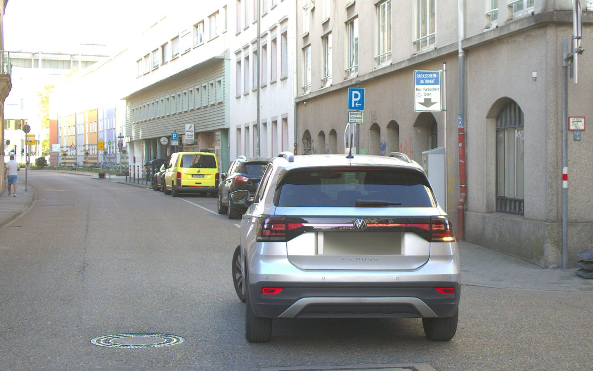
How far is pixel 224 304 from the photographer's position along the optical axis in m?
11.3

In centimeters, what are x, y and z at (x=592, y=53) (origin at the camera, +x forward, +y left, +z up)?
(1519, -428, 183)

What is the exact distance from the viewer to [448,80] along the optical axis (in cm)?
1923

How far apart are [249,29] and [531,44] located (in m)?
34.4

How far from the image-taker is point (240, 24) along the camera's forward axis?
169 ft

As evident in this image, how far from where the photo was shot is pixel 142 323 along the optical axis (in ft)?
32.3

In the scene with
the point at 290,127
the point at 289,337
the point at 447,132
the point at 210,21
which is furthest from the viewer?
the point at 210,21

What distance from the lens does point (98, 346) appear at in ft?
28.3

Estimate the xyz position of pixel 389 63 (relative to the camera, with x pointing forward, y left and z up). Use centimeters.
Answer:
(2543, -228, 282)

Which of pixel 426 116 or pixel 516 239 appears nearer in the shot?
pixel 516 239

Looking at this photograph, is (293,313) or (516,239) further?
(516,239)

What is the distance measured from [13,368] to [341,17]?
23846 millimetres

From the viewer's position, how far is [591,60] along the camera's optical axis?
15.2m

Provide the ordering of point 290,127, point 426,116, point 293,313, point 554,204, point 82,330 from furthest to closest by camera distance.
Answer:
point 290,127, point 426,116, point 554,204, point 82,330, point 293,313

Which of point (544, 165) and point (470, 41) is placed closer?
point (544, 165)

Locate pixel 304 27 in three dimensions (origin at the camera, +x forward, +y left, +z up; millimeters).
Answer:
(36396, -349, 5279)

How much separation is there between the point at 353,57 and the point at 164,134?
44902 mm

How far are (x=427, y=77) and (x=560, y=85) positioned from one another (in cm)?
438

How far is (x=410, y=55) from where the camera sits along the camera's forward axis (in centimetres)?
2312

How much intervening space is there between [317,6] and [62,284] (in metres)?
23.0

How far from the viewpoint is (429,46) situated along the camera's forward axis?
21.9 m

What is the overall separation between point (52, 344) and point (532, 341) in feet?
13.2

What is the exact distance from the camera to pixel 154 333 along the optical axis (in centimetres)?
940
